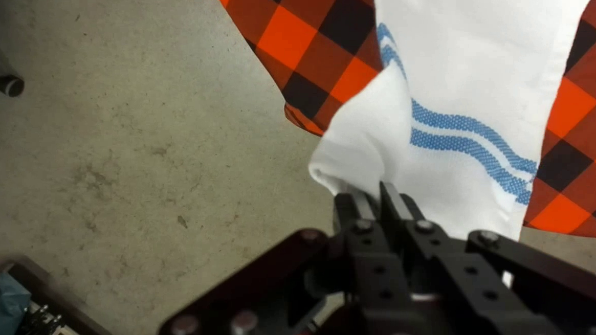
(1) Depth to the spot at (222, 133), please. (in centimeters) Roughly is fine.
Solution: 117 centimeters
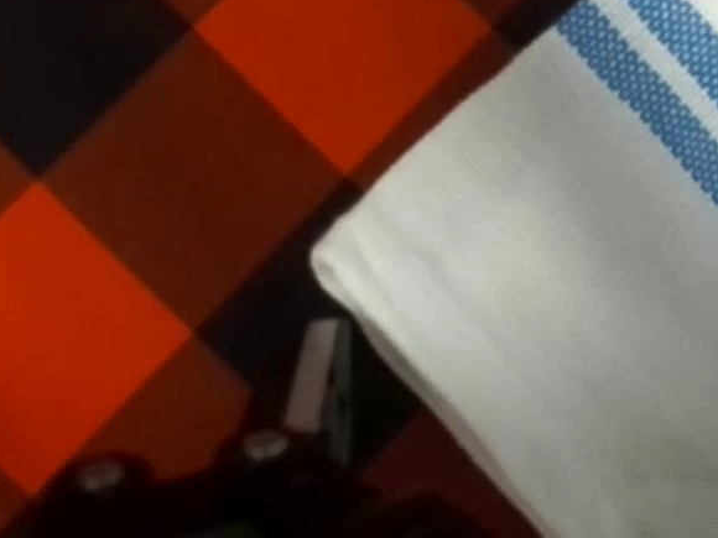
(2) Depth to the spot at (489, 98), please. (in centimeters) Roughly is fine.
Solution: 17 centimeters
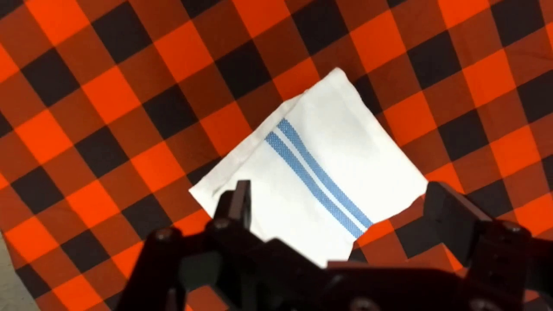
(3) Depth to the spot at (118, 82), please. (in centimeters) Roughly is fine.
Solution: 29 centimeters
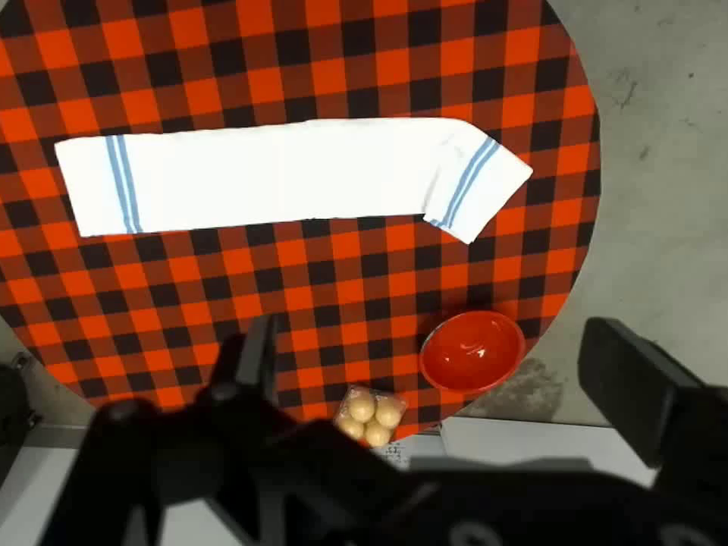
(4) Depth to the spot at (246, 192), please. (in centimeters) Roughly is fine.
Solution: 75 centimeters
